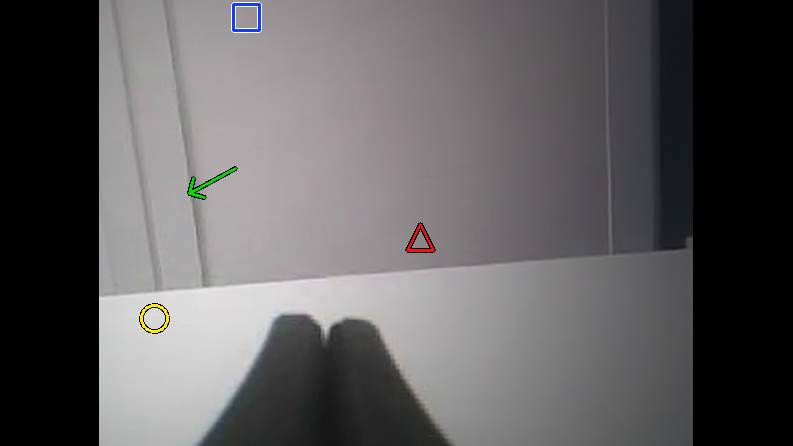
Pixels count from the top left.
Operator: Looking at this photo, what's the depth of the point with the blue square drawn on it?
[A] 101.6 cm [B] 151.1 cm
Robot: A
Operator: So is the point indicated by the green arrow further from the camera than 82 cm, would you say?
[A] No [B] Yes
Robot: B
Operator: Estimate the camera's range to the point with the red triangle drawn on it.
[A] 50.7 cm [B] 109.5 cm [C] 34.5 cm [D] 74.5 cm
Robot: B
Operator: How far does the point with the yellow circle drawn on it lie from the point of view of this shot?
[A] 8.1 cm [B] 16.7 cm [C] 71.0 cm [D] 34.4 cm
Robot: C
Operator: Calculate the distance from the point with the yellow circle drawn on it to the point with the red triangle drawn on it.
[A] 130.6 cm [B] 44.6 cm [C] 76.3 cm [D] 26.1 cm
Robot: B
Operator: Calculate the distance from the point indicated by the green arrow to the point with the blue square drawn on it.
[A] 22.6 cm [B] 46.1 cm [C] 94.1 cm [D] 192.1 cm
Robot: A
